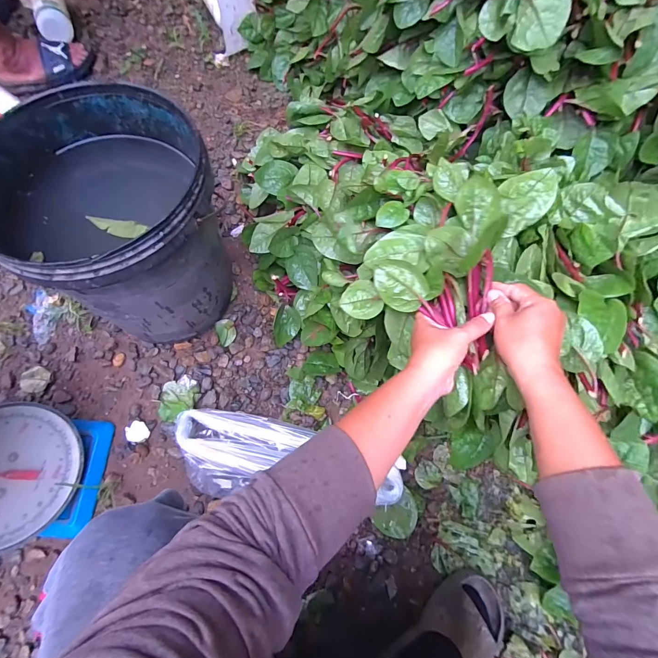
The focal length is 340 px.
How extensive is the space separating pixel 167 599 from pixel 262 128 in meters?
1.013

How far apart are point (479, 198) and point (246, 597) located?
507 millimetres

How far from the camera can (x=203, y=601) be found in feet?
0.692

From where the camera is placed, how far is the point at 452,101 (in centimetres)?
69.8

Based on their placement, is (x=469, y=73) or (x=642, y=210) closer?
(x=642, y=210)

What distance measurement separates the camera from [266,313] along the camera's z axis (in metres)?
0.746

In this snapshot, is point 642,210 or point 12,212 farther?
point 642,210

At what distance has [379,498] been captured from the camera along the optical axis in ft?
1.918

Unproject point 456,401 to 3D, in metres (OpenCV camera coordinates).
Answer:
(0.149, 0.087, 0.429)

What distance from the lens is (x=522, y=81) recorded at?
0.624 meters

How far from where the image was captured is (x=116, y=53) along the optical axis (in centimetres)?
95.2

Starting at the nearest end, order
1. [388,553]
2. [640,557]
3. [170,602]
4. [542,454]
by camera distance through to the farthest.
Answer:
[170,602]
[640,557]
[542,454]
[388,553]

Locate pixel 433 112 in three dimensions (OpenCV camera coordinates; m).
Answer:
(0.207, -0.441, 0.713)

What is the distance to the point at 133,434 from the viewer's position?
2.115 feet

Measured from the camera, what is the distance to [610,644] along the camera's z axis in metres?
0.273

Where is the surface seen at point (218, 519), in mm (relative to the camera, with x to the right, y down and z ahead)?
(-88, 149, 266)

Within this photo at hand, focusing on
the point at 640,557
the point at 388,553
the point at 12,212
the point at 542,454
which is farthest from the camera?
the point at 388,553

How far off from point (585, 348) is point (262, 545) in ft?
1.397

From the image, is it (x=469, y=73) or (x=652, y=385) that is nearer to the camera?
(x=652, y=385)

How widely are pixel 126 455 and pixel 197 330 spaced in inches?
10.72

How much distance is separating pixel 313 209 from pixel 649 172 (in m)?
0.598

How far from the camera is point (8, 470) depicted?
497 mm

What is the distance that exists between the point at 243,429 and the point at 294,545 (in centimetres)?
39.3
